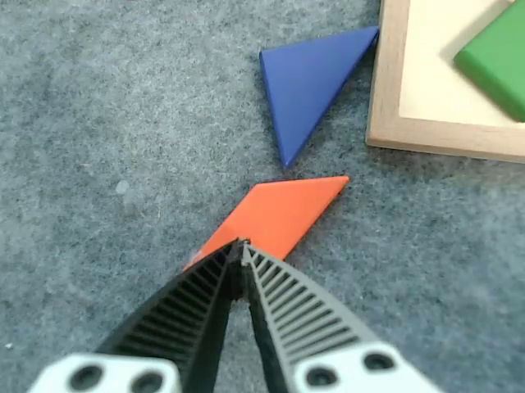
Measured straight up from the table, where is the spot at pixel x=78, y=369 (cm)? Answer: 6.8 cm
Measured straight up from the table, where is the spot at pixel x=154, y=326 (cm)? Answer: 5.2 cm
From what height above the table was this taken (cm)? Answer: 14.0 cm
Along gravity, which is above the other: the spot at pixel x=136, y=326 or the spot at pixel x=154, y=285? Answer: The spot at pixel x=136, y=326
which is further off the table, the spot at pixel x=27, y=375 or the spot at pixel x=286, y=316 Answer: The spot at pixel x=286, y=316
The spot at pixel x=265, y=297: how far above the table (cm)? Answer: 4.1 cm
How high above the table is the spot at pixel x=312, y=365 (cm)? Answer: 6.3 cm
